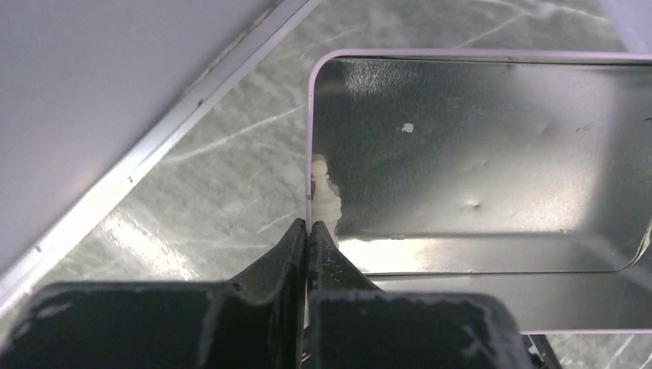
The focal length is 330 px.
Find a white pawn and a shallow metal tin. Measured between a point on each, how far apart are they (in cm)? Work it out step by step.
White pawn: pixel (327, 201), depth ≈ 17.1 cm
Shallow metal tin: pixel (485, 149), depth ≈ 17.1 cm
Gap across the image ≈ 8.6 cm
Depth gap = 17.1 - 17.1 = 0.0 cm
Straight-line distance = √(gap across the image² + depth gap²) = √(8.6² + 0.0²) = 8.6 cm
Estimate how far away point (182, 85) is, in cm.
24.8
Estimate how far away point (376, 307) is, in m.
0.033
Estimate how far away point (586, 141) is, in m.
0.172
